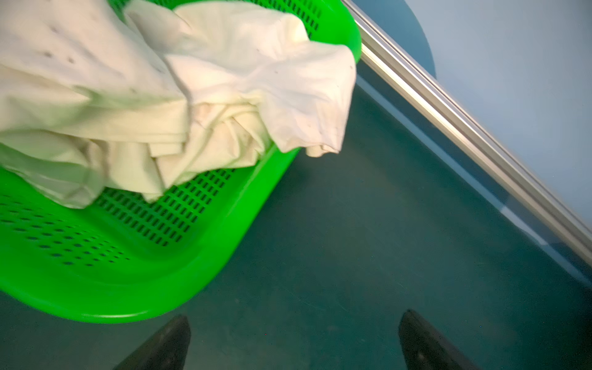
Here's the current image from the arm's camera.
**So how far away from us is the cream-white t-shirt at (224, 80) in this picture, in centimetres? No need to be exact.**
It's roughly 19 centimetres from the lens.

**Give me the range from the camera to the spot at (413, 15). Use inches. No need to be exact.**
Around 11 inches.

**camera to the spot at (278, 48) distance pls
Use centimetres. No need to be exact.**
The spot at (278, 48) sits about 23 centimetres away.

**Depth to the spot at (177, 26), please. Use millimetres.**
Depth: 235 millimetres.

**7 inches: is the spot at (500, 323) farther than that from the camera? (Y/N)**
Y

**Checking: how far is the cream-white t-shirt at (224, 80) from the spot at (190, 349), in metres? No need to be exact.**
They're about 0.23 metres apart.

